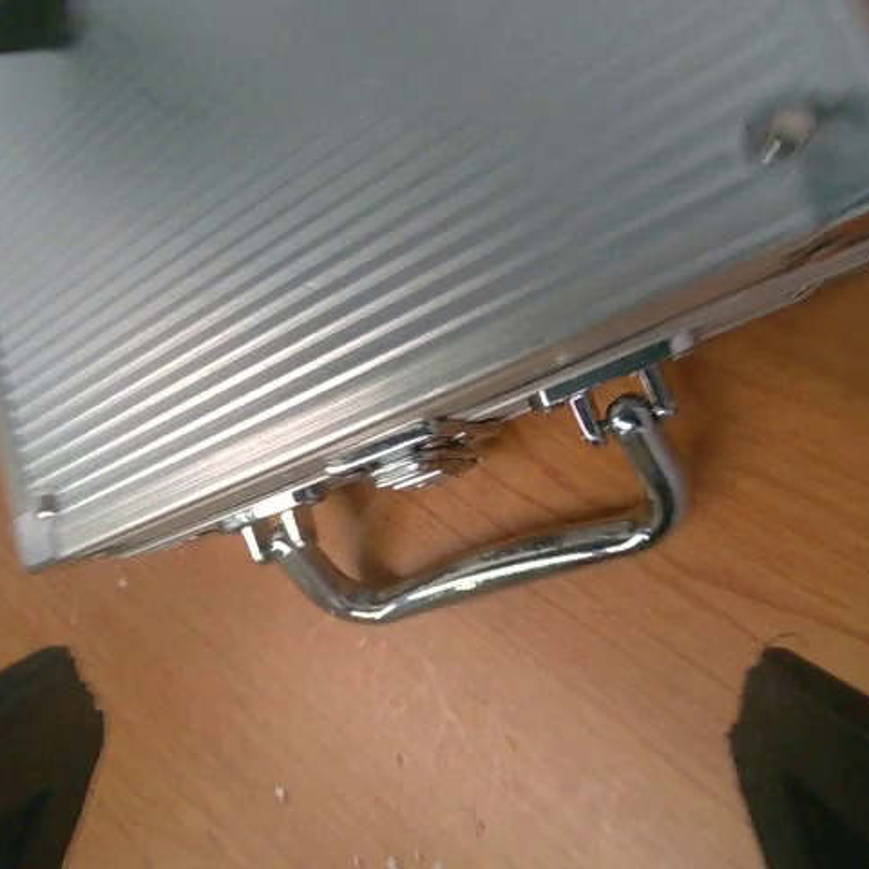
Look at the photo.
How far must the fingertips go to be at the handle @ (515,562), in cm? A rough figure will do. Tell me briefly.
Estimated at 8 cm.
